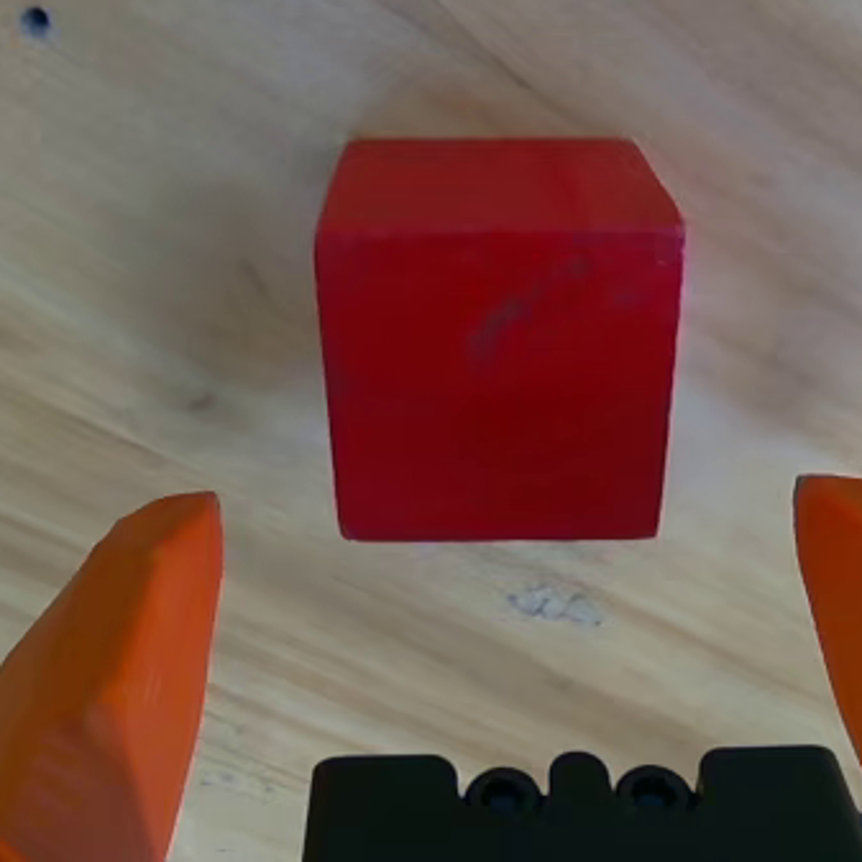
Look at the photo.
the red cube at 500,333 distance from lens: 111 millimetres
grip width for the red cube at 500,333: 39 millimetres
